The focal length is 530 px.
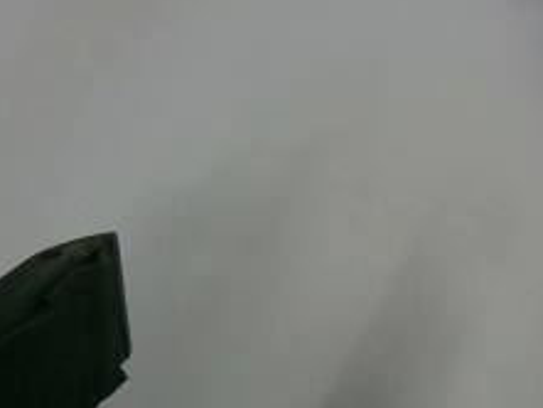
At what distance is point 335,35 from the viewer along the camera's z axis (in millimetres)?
269

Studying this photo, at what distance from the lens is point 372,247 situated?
0.211 meters

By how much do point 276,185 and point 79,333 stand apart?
153 millimetres

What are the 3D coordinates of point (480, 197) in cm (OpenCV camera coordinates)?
(9.0, -0.3, 22.1)

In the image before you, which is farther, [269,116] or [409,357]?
[269,116]

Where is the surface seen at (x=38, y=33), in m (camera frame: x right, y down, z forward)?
(-0.109, -0.081, 0.271)

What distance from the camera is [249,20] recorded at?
275mm

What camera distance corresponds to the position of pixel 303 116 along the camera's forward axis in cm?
24.4

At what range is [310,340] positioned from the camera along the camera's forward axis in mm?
194

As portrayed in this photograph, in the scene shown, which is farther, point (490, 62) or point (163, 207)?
point (490, 62)

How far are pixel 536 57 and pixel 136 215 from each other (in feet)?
0.681

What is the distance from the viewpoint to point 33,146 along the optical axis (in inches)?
9.42

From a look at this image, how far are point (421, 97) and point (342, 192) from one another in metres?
0.066

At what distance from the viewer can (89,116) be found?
247 mm

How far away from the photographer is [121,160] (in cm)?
23.5

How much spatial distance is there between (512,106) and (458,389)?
0.454 ft

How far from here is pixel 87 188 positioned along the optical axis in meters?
0.229

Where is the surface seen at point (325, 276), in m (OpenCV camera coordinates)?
(0.021, 0.028, 0.206)

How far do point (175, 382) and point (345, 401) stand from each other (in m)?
0.060

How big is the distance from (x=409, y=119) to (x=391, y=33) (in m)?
0.055

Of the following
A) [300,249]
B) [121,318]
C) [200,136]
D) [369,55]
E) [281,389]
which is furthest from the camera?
[369,55]

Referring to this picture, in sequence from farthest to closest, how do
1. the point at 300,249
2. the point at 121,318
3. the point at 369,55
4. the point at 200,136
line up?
the point at 369,55 > the point at 200,136 > the point at 300,249 > the point at 121,318

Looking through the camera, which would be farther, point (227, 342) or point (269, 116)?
point (269, 116)
